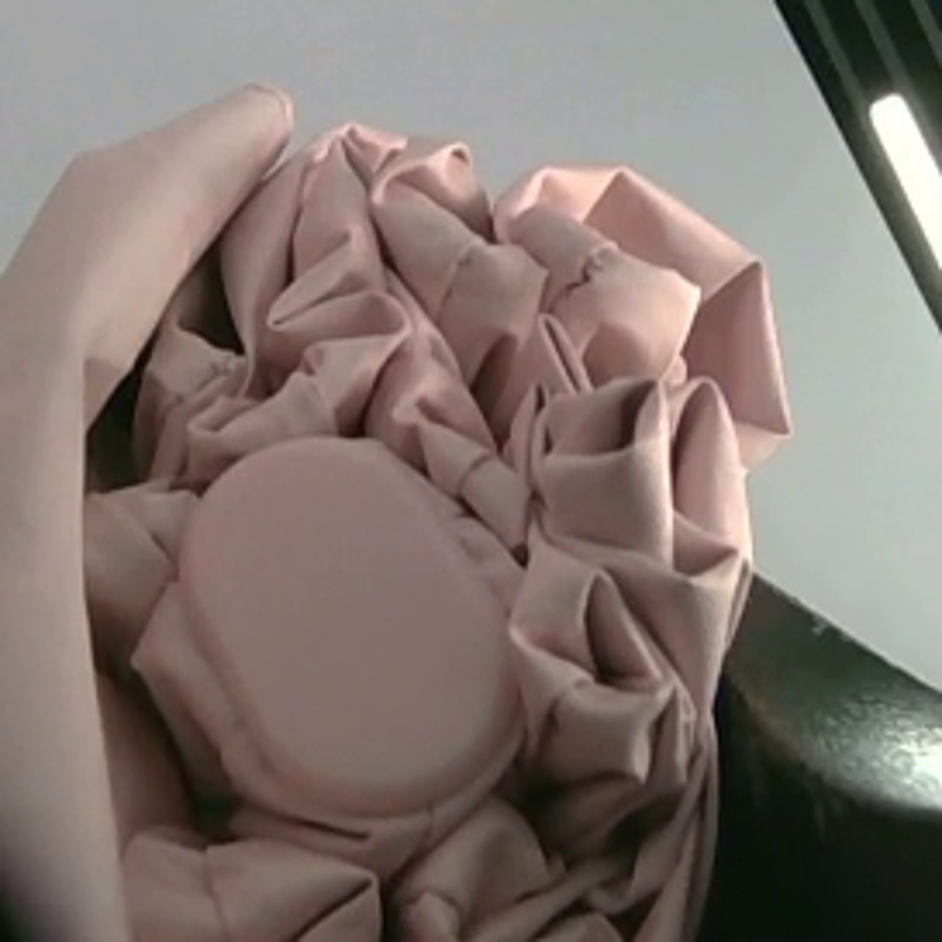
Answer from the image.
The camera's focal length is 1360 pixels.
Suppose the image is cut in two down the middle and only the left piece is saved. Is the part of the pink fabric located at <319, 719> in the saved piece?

yes

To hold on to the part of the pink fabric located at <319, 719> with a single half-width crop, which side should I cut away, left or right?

right

